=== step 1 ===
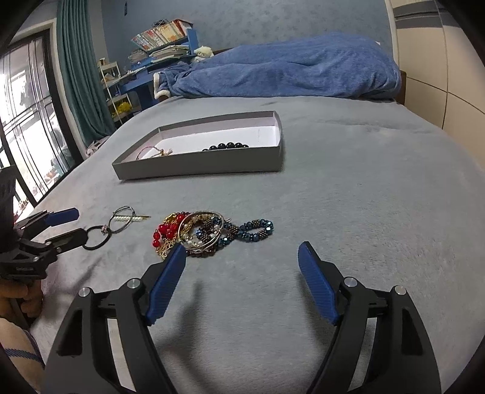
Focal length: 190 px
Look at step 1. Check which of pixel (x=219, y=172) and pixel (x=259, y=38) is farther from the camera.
pixel (x=259, y=38)

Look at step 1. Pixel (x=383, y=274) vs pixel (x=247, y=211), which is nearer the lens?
pixel (x=383, y=274)

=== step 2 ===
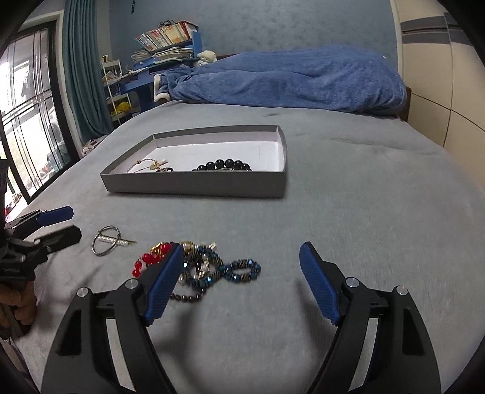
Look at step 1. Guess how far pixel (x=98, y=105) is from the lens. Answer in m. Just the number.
1.428

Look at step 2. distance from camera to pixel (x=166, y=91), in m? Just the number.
0.885

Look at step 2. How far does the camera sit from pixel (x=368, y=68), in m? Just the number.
0.549

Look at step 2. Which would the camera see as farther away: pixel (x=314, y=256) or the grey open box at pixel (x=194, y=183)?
grey open box at pixel (x=194, y=183)

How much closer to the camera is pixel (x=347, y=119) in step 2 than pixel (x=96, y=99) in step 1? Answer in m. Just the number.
0.842

